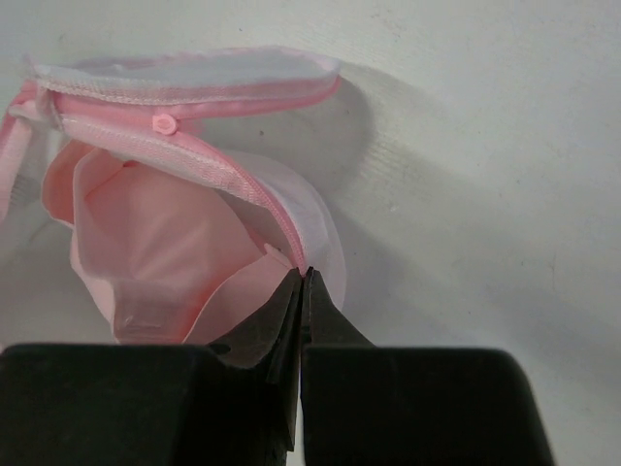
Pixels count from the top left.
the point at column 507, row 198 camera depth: 23.6 centimeters
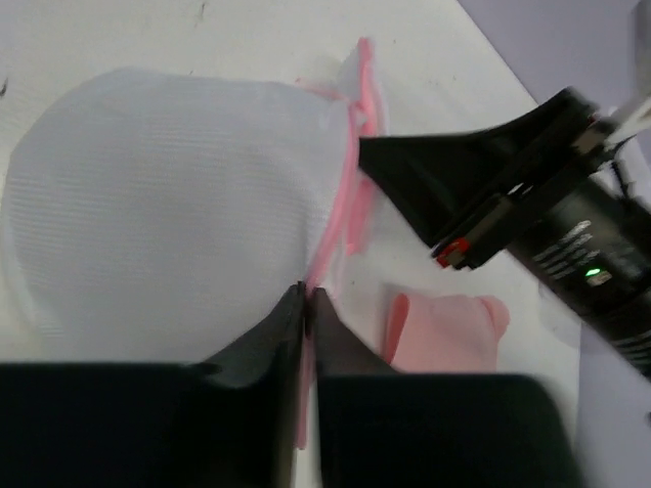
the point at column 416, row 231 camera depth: 23.1 centimeters
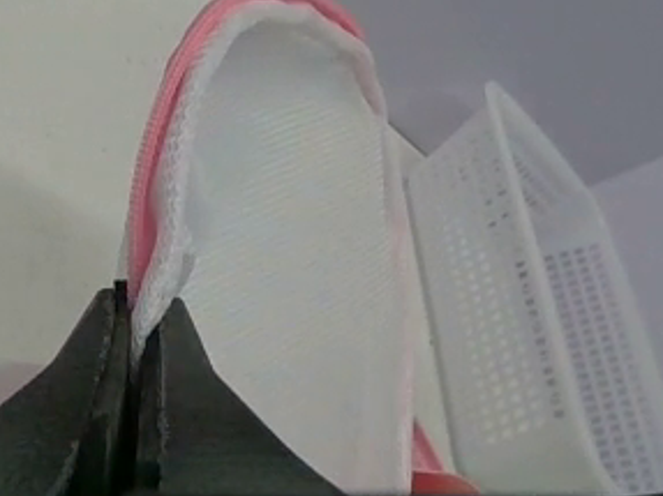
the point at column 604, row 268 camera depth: 90.2 centimeters
